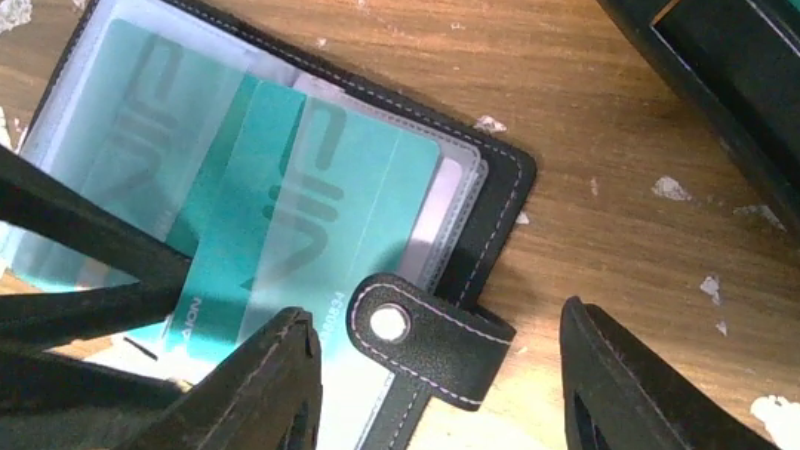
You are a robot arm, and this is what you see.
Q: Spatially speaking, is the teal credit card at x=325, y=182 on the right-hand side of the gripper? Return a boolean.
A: False
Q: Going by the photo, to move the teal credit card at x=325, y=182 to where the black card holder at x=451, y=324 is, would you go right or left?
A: Right
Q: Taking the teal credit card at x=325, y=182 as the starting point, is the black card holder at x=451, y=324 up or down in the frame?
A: Down
